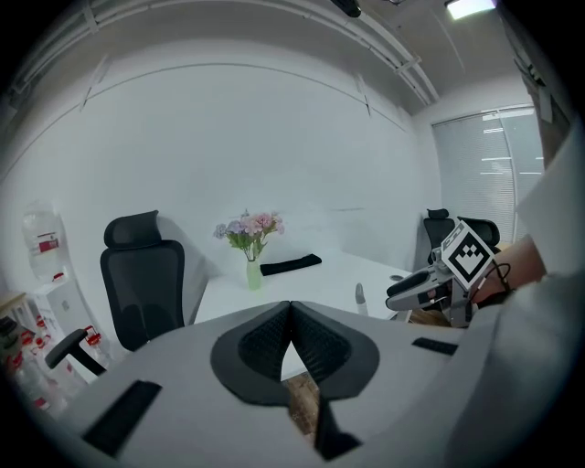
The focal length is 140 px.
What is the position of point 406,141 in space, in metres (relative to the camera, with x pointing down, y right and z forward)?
(-1.192, 1.459, 1.229)

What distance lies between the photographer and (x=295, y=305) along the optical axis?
0.331 ft

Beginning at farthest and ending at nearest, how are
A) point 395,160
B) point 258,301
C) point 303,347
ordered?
point 395,160 → point 258,301 → point 303,347

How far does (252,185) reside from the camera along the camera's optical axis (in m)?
0.702

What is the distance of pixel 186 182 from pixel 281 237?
23.14 inches

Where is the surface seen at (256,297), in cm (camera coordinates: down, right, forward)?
(24.2, -13.3, 50.3)

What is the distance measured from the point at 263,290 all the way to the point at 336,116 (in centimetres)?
126.1

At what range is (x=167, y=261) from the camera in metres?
0.483

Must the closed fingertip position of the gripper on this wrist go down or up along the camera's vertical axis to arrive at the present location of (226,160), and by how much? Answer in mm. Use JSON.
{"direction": "up", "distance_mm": 445}

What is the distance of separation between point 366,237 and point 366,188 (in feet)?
1.325

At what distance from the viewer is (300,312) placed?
9.5cm

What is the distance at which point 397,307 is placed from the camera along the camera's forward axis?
0.198m

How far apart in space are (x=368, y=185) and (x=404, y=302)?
1090 mm

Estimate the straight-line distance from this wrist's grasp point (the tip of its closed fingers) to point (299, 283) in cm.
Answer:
51.3

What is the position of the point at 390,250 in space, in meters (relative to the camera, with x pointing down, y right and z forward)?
(0.162, 1.053, 1.260)

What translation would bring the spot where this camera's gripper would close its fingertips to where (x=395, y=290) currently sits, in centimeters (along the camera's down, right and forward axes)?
(6.0, 20.9, 12.5)

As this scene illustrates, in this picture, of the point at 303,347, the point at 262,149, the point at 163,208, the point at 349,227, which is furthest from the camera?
the point at 349,227

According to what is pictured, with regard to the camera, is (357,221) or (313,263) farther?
(357,221)

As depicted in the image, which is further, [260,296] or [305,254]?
[305,254]

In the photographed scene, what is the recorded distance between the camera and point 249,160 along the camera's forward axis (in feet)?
2.212

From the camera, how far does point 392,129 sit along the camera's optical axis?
1102mm

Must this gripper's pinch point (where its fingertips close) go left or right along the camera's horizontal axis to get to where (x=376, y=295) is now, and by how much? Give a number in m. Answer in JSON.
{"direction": "right", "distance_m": 0.309}

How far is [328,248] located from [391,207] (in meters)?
0.859

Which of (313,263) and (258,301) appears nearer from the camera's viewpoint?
(258,301)

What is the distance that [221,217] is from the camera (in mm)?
666

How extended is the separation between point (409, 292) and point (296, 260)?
66.3 cm

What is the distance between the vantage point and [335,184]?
0.897 m
